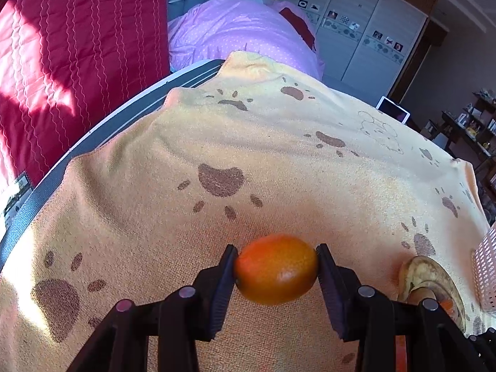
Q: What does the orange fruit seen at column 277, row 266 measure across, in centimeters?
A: 4.2 cm
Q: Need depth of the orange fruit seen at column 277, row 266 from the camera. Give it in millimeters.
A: 98 mm
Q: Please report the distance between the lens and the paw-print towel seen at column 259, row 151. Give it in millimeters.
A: 225 mm
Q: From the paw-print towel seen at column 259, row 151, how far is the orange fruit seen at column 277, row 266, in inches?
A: 5.9 in
